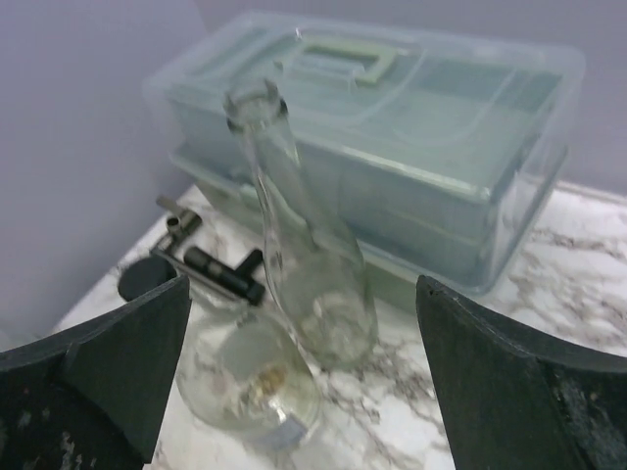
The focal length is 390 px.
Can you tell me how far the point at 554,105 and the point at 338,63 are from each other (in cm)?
18.7

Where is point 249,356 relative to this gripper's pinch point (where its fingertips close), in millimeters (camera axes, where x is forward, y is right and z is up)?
(118, -41, -64)

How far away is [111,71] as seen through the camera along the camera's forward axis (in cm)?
51.2

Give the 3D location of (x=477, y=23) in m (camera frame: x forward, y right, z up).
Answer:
(0.404, 0.171, 0.228)

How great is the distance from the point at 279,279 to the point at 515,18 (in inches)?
13.87

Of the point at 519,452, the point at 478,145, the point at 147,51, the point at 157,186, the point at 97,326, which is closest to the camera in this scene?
the point at 519,452

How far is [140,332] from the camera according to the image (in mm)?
109

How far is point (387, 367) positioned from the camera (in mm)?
389

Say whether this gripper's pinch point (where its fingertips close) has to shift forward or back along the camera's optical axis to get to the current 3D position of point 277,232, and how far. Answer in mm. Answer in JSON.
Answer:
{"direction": "forward", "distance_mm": 109}

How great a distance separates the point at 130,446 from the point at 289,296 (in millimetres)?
204

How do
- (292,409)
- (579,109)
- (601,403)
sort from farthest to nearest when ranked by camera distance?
(579,109) > (292,409) > (601,403)

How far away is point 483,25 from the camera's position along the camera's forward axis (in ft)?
1.322

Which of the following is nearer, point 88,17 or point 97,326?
point 97,326

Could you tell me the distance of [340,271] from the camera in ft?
0.922

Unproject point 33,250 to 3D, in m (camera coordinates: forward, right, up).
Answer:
(0.496, -0.370, -0.016)

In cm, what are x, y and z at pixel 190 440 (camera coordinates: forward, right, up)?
(38.6, -12.8, -20.5)

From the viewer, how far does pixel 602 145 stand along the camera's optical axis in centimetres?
42.8

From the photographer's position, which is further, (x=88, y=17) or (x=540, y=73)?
(x=88, y=17)

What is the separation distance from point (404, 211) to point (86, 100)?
1.465 ft

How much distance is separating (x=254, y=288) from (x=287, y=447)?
0.176 metres

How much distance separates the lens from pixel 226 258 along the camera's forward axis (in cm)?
52.2

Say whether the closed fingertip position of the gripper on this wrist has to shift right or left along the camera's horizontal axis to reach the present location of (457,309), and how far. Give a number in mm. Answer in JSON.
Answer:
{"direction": "right", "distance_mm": 45}

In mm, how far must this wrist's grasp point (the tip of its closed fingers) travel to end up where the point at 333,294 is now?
152

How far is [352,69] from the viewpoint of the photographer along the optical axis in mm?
349

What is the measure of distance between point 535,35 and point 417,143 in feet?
0.757

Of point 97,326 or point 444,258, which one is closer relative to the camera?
point 97,326

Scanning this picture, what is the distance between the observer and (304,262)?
27.4cm
